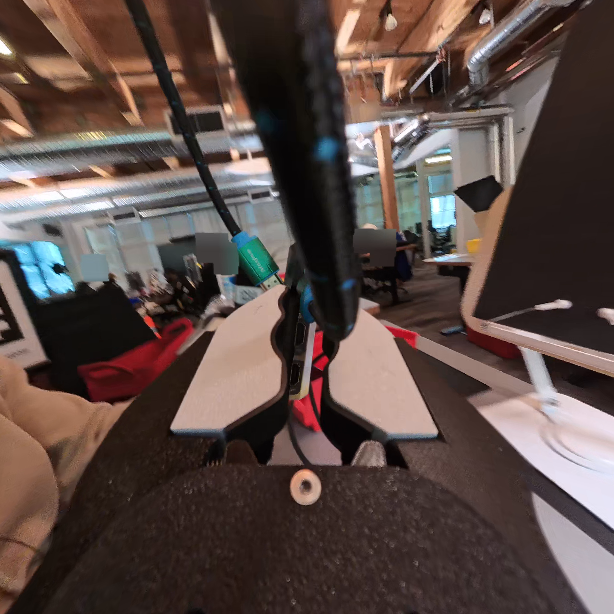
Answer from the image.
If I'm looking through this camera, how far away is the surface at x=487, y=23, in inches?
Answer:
approx. 128.0 in
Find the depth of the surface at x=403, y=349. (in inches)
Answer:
approx. 3.5 in
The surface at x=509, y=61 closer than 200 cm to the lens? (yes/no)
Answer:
no
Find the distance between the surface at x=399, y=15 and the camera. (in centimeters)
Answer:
approx. 303.2 cm
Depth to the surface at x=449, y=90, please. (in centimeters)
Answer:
approx. 389.0 cm
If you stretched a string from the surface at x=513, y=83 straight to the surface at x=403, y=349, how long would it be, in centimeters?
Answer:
approx. 604.0 cm
